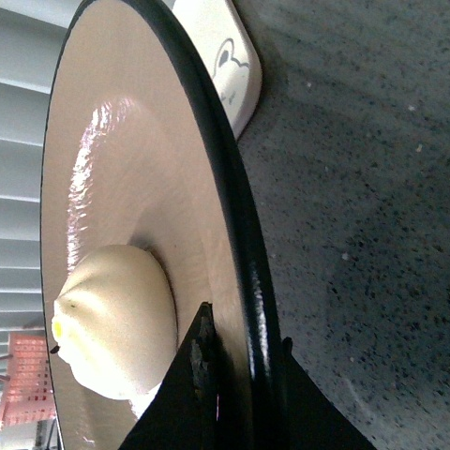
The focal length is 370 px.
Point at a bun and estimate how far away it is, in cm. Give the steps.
Position in the image: (113, 318)
Endpoints: (85, 386), (151, 254)
Size in pixels = sqrt((151 - 85)**2 + (386 - 254)**2) = 148 px
Actual size ~ 5.6 cm
Depth = focal length * actual size / size in pixels = 370 * 5.6 / 148 = 14.0 cm
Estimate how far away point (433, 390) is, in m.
0.133
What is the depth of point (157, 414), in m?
0.061
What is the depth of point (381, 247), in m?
0.160
